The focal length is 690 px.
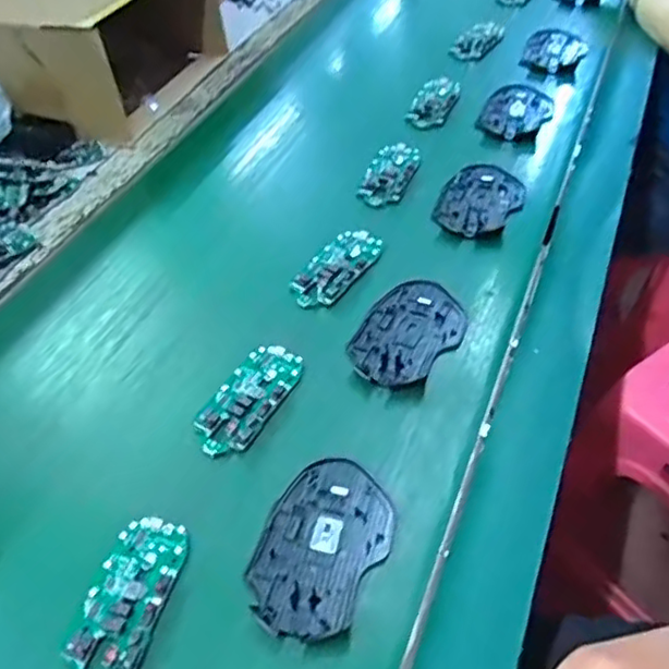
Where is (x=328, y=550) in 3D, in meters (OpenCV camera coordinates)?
(-0.004, 0.127, 0.404)

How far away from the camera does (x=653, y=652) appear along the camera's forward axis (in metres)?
0.29

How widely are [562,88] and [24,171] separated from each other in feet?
1.93

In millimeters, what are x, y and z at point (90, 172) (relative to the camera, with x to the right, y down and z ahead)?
(-250, -166, 704)

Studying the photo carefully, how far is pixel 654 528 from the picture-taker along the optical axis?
125.2 cm

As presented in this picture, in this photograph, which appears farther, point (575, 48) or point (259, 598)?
point (575, 48)

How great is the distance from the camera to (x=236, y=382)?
19.68 inches

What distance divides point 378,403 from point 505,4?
2.327ft

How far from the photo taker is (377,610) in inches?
14.96

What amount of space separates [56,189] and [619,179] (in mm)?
541

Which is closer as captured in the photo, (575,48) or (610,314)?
(575,48)

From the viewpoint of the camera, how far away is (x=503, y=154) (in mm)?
694

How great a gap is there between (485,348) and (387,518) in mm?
162

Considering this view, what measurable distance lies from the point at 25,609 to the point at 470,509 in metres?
0.34

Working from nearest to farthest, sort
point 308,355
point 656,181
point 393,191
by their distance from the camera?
point 308,355
point 393,191
point 656,181

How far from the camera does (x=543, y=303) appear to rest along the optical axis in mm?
544

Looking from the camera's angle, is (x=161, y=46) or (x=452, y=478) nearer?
(x=452, y=478)

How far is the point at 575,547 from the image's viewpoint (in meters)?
0.98

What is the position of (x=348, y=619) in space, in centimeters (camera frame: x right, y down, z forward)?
(0.7, 15.6, 37.6)

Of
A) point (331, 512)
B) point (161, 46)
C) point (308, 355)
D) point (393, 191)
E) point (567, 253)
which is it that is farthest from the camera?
point (161, 46)

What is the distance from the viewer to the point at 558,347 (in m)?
0.50

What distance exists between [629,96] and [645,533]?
0.84 m

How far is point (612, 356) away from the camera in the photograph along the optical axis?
1231mm
